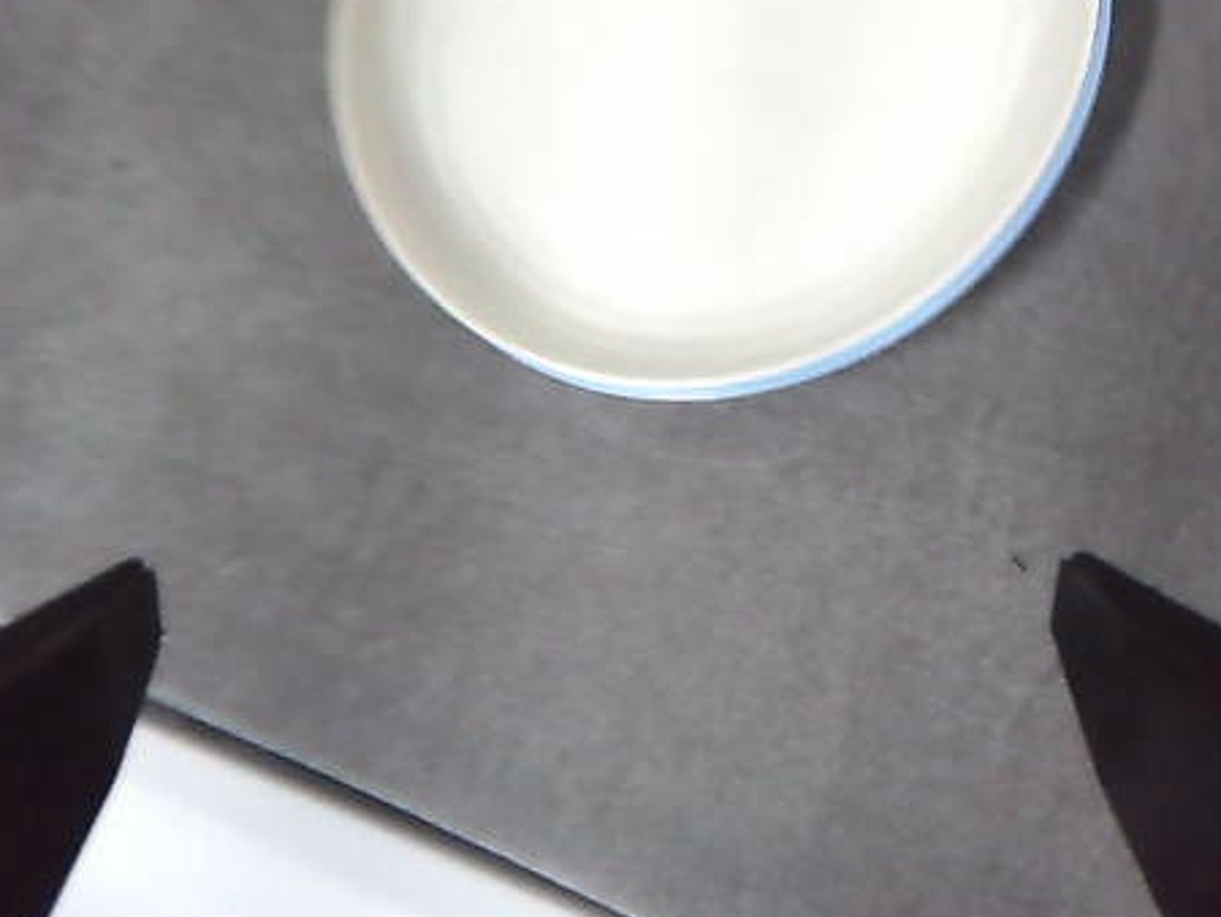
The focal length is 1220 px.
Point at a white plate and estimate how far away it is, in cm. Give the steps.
Location: (717, 12)
Edges: (329, 28), (1108, 28)
Apparent span = 1108 − 329 = 779 px
Real span ≈ 21.2 cm
Distance from the camera = focal length × real span ÷ apparent span = 1220 × 21.2 ÷ 779 = 33.2 cm
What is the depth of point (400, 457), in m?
0.353
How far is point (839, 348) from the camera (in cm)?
28.7
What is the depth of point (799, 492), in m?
0.308
